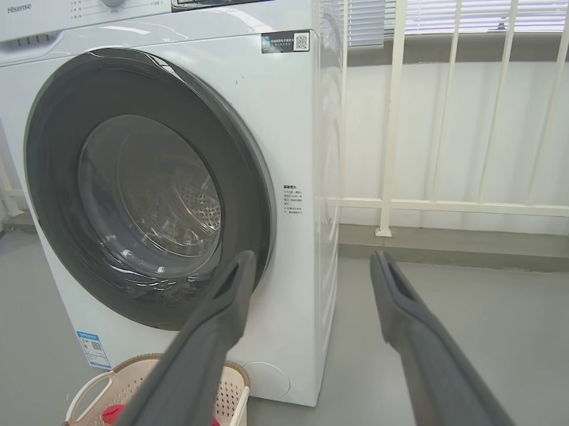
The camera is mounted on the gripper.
### Tell me if the surface at <304, 268> is farther away than the surface at <437, 271>.
no

### What's the distance to the surface at <481, 21> from the camera position? Give it in m. Round it.
1.10 meters

### Is the surface at <275, 254> nearer than 1 meter to the camera or not?
yes

### From where this photo was taken, how far away is the surface at <67, 63>? Give it in m. Round it.
0.46 meters

### the depth at the surface at <509, 246>? Give it in m. Round it.
1.19 meters

